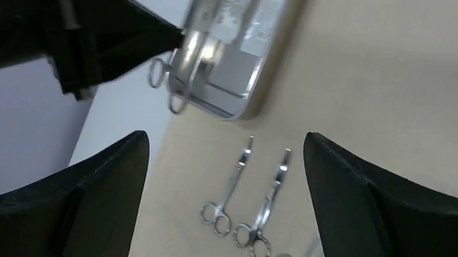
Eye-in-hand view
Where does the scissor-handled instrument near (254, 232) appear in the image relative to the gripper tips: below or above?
Below

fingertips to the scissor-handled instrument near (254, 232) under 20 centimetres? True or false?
False

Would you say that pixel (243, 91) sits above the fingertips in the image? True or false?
True

